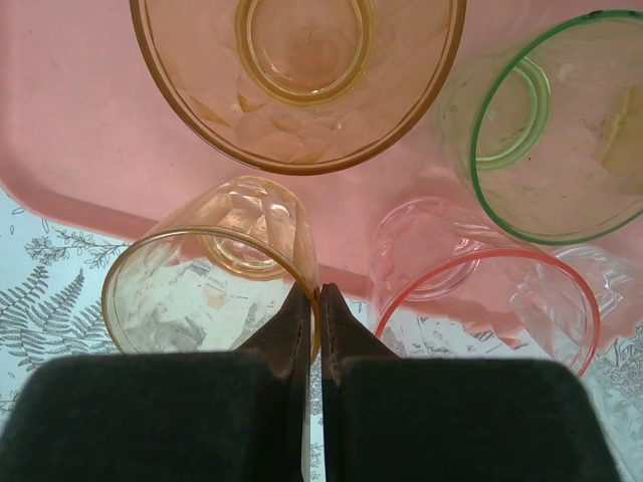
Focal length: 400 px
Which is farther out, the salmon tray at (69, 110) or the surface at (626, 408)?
the surface at (626, 408)

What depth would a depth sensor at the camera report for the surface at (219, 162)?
0.204 metres

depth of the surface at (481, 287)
0.238 metres

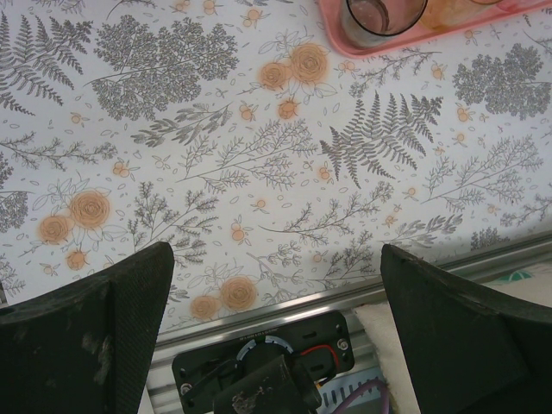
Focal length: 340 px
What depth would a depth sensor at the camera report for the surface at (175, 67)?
0.354 metres

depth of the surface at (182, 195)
0.363 metres

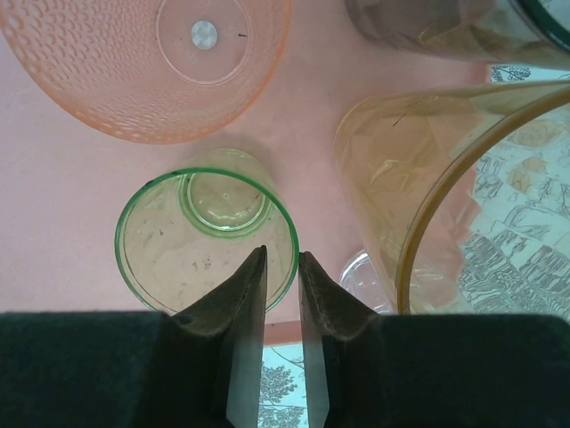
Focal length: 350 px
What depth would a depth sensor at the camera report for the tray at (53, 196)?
0.208 metres

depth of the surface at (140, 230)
0.159 metres

